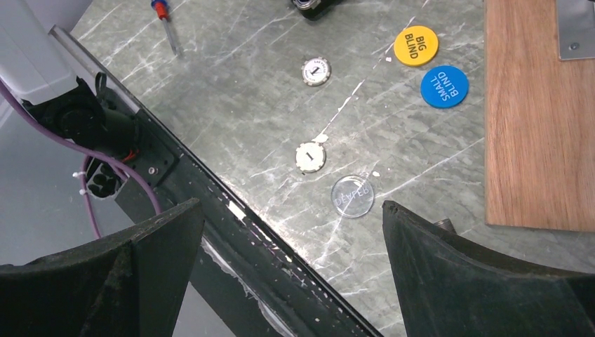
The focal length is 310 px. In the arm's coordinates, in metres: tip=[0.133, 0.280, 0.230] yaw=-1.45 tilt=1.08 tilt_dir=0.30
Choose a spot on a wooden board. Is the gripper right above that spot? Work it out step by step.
Wooden board: pixel (539, 88)
Going straight down, the gripper lands at: (358, 216)
Gap right in the image ≈ 0.192 m
Gap up in the image ≈ 0.128 m
Image right, in the arm's axes = (cos(yaw), sin(yaw)) = (cos(-1.45), sin(-1.45)) = (0.121, -0.993)
Image up, in the arm's axes = (-sin(yaw), cos(yaw)) = (0.993, 0.121)
Move = gap right × image right + gap up × image up = 0.192 × (0.121, -0.993) + 0.128 × (0.993, 0.121) = (0.150, -0.175) m
Target = tip + move = (0.133, 0.280) + (0.150, -0.175) = (0.283, 0.105) m
Length of the move = √(0.150² + (-0.175)²) = 0.230 m
Lined up (within 0.02 m)? 0.230 ≥ 0.02, so no
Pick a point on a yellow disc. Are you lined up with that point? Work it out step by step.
Yellow disc: pixel (416, 41)
Going straight down, the gripper lands at: (358, 216)
Gap right in the image ≈ 0.076 m
Gap up in the image ≈ 0.204 m
Image right, in the arm's axes = (cos(yaw), sin(yaw)) = (cos(-1.45), sin(-1.45)) = (0.121, -0.993)
Image up, in the arm's axes = (-sin(yaw), cos(yaw)) = (0.993, 0.121)
Move = gap right × image right + gap up × image up = 0.076 × (0.121, -0.993) + 0.204 × (0.993, 0.121) = (0.212, -0.051) m
Target = tip + move = (0.133, 0.280) + (0.212, -0.051) = (0.345, 0.229) m
Length of the move = √(0.212² + (-0.051)²) = 0.218 m
Lined up (within 0.02 m)? 0.218 ≥ 0.02, so no
